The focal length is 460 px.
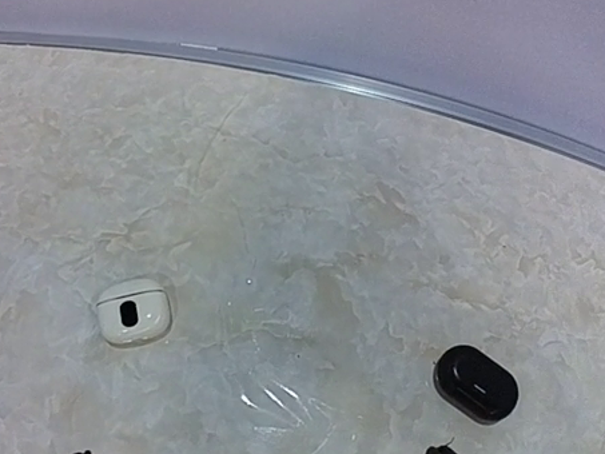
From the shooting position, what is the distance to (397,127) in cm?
42.2

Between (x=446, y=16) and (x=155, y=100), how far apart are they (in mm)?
291

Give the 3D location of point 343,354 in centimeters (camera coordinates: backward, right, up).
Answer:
(-31.5, 3.0, -9.0)

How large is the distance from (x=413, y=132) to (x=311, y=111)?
9.8 cm

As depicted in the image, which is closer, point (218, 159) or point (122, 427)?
point (122, 427)

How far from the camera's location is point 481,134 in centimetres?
42.7

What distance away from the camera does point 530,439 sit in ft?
0.95

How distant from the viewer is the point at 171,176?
381 millimetres

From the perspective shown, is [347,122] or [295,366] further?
[347,122]

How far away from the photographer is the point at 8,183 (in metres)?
0.37

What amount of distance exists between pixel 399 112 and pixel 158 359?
0.31 meters

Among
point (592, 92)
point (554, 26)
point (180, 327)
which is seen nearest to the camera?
point (180, 327)

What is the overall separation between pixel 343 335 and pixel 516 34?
312mm

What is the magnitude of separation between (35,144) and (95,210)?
116 millimetres

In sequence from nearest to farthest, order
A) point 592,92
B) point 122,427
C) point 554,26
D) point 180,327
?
point 122,427
point 180,327
point 554,26
point 592,92

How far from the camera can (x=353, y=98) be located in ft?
1.44

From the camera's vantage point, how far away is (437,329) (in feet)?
1.08

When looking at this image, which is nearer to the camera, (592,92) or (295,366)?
(295,366)

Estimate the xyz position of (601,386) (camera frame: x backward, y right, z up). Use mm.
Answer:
(-309, 253, -128)

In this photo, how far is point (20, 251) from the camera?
33.7 cm

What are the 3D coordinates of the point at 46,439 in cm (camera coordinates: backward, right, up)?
(-26.6, -18.2, -15.4)

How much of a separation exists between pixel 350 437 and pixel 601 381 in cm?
22.1

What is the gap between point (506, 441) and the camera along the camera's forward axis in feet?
0.94
